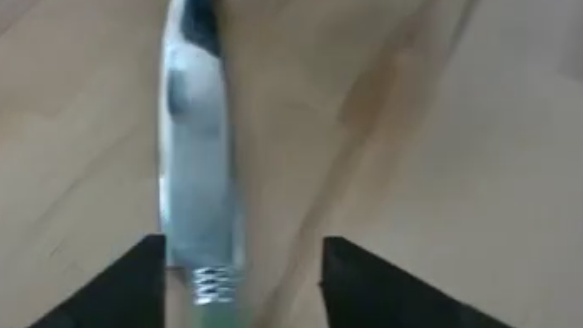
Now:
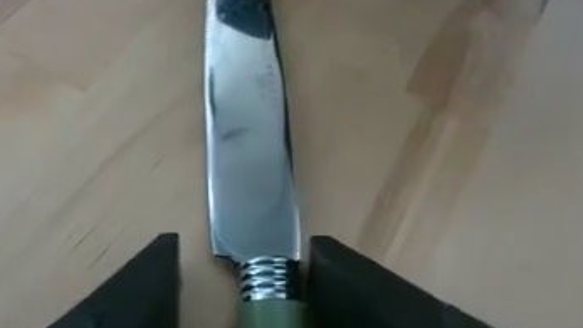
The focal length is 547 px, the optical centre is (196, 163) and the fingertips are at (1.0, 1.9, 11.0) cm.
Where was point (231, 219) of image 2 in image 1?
[184, 231]
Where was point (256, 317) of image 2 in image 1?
[203, 321]
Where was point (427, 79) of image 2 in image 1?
[354, 111]
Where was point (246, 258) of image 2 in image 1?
[195, 268]
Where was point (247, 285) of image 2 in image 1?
[194, 293]
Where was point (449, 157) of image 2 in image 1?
[368, 178]
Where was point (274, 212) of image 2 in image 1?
[220, 226]
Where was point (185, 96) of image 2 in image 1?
[144, 122]
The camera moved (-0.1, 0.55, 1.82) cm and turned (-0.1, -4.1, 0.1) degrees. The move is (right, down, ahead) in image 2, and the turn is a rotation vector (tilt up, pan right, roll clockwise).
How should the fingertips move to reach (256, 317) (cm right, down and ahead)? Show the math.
In image 1: (203, 321)
Lens distortion: small
Corrected for the turn = (203, 321) rotated by (0.1, 4.1, -0.1) degrees = (243, 320)
Shift in x = 243 - 256 = -13 px
Pixels from centre = 243 - 196 = 47 px
Depth = (focal length · move right - pixels from centre · move ahead) / shift = (547 · (-0.1) - 47 · 1.82) / (-13) = (-54.7 - 85.54) / (-13) = -140.24 / (-13) = 10.8 cm
Right of the camera = (x - centre x) · depth / focal length = (256 - 196) · 10.8 / 547 = 1.2 cm
Down from the camera = (y - centre y) · depth / focal length = (317 - 163) · 10.8 / 547 = 3.0 cm
From the fingertips = (right, down, depth) - fingertips = (1.2, 3.0, 10.8) - (1.0, 1.9, 11.0) = (0.2, 1.1, -0.2) cm
Between the fingers? maybe
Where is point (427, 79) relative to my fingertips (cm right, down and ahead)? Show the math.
In image 1: (354, 111)
Lens distortion: small
Corrected for the turn = (354, 111) rotated by (0.1, 4.1, -0.1) degrees = (397, 108)
Shift in x = 397 - 427 = -30 px
Pixels from centre = 397 - 196 = 201 px
Depth = (focal length · move right - pixels from centre · move ahead) / shift = (547 · (-0.1) - 201 · 1.82) / (-30) = (-54.7 - 365.82) / (-30) = -420.52 / (-30) = 14.0 cm
Right of the camera = (x - centre x) · depth / focal length = (427 - 196) · 14.0 / 547 = 5.9 cm
Down from the camera = (y - centre y) · depth / focal length = (79 - 163) · 14.0 / 547 = -2.1 cm
From the fingertips = (right, down, depth) - fingertips = (5.9, -2.1, 14.0) - (1.0, 1.9, 11.0) = (4.9, -4.0, 3.0) cm
Between the fingers? no
